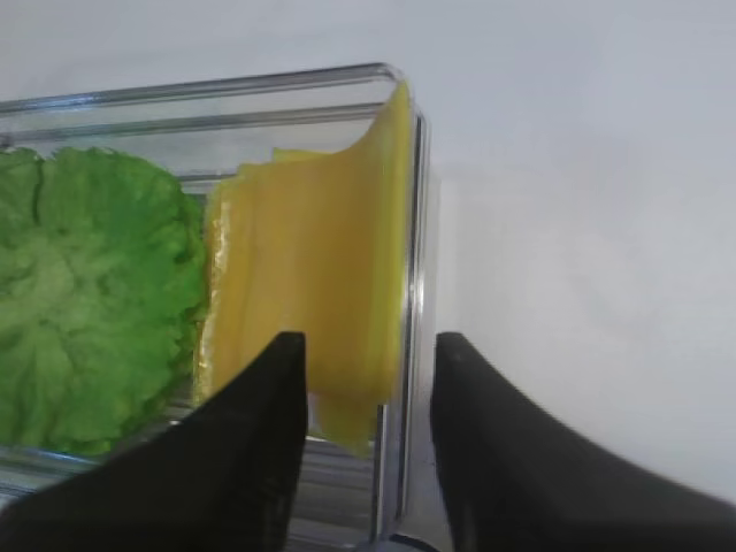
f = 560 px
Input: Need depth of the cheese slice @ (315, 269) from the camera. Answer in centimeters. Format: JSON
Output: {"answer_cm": 18.6}
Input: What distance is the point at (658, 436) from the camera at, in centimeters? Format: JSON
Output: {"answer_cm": 18.5}
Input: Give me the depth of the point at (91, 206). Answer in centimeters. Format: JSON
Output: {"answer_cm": 22.7}
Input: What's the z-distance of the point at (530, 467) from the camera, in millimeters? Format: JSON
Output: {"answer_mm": 66}
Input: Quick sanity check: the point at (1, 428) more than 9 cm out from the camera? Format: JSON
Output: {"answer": true}
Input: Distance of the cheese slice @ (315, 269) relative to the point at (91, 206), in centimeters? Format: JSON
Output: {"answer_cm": 10.5}
